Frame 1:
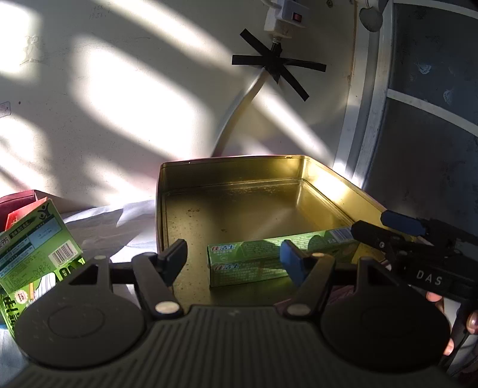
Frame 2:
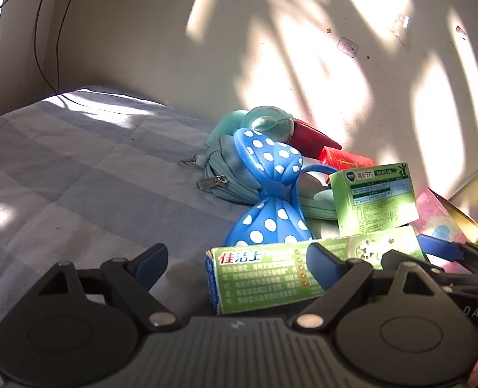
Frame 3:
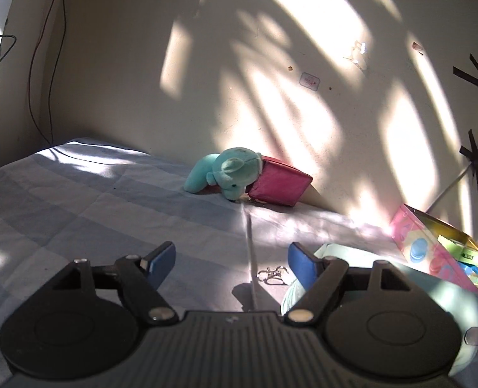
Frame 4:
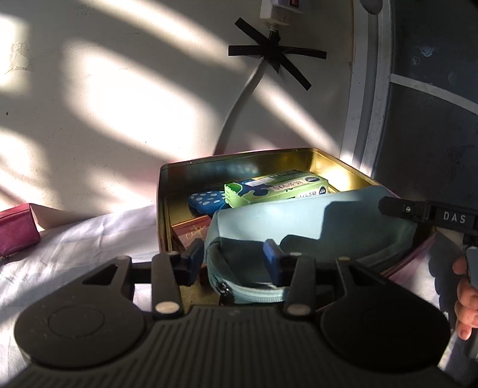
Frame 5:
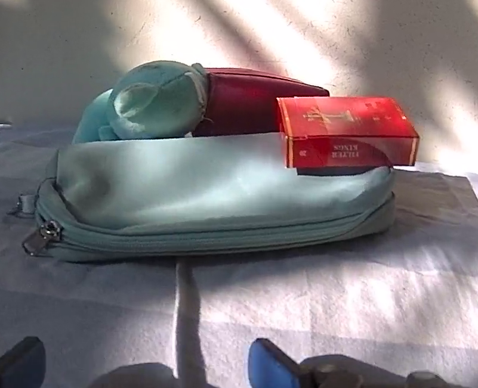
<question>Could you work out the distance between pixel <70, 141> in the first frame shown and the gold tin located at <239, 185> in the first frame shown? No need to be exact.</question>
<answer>331 mm.</answer>
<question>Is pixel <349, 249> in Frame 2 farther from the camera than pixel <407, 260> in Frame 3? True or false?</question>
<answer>False.</answer>
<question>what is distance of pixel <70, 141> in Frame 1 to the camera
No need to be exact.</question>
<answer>290 mm.</answer>
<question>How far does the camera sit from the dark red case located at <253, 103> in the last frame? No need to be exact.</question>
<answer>314 mm.</answer>
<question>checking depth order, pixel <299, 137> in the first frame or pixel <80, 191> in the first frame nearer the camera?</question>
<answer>Pixel <80, 191> in the first frame.</answer>
